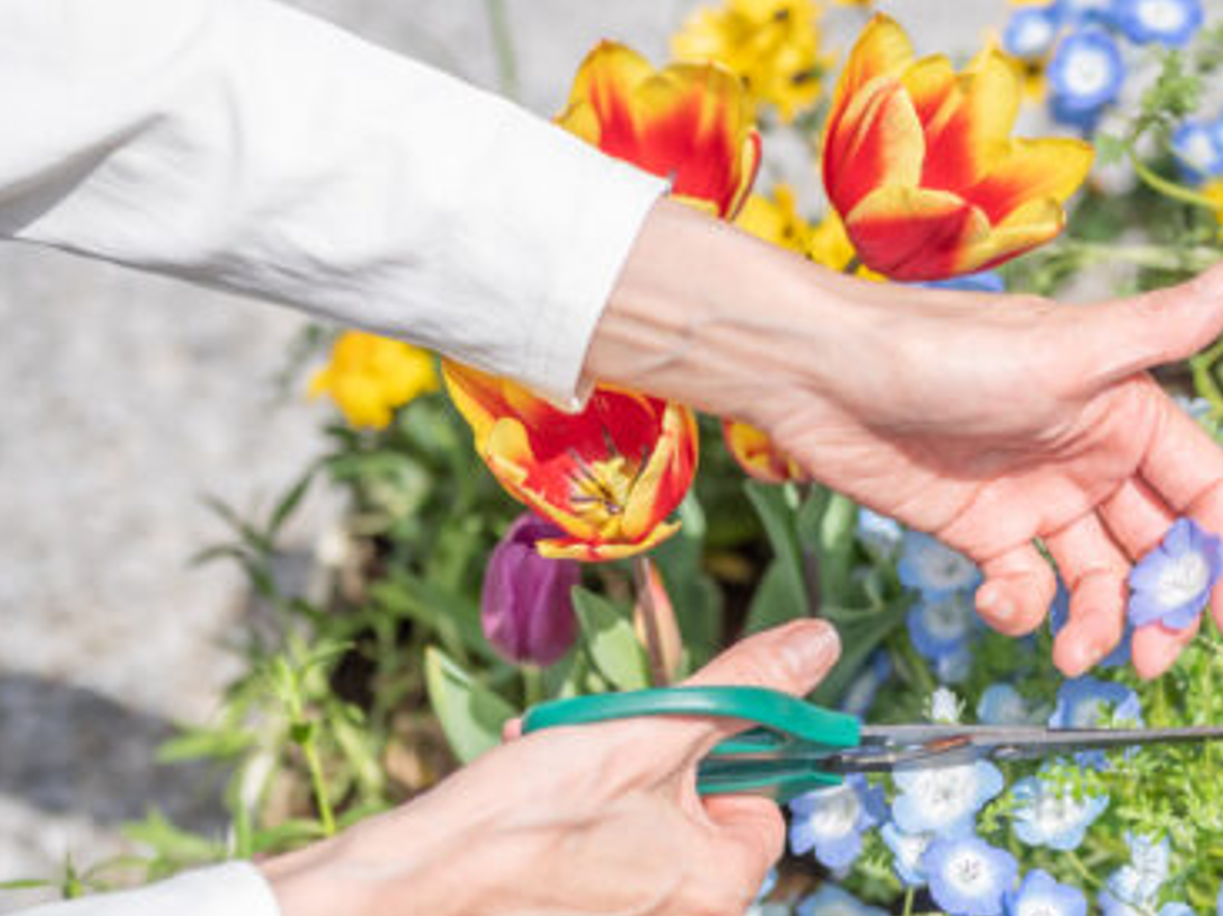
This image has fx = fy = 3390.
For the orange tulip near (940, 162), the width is 64 mm.
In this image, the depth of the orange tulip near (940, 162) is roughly 828 mm.
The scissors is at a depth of 819 mm.
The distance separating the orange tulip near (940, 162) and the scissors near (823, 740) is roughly 144 mm.
